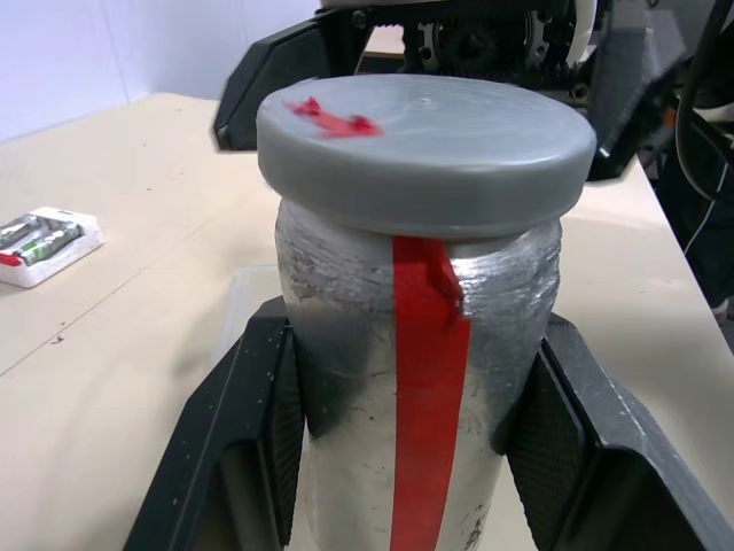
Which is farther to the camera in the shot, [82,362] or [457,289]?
[82,362]

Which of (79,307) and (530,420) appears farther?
(79,307)

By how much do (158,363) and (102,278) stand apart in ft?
0.38

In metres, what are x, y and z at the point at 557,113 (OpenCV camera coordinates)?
(0.029, -0.025, 0.069)

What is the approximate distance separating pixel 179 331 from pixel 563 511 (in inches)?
10.55

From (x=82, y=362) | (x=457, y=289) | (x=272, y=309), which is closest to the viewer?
(x=457, y=289)

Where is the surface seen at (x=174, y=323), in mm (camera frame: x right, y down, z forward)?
(-125, 30, 293)

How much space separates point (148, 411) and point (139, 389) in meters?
0.02

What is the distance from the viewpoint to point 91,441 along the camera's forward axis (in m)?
0.22

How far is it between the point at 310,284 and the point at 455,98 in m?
0.04

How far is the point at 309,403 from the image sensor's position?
0.255 ft

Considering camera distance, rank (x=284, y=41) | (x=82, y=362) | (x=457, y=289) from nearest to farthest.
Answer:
(x=457, y=289), (x=284, y=41), (x=82, y=362)

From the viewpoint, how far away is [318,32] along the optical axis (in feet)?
0.43

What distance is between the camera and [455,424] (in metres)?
0.07

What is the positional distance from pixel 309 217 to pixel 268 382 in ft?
0.08

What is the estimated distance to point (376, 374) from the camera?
64mm

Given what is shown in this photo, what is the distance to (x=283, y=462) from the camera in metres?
0.07

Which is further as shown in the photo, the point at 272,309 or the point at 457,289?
the point at 272,309

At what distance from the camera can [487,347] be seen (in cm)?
6.1

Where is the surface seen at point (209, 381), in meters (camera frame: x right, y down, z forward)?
(-0.023, 0.015, 0.066)

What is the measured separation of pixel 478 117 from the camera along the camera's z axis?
0.07 metres

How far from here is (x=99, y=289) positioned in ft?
1.07
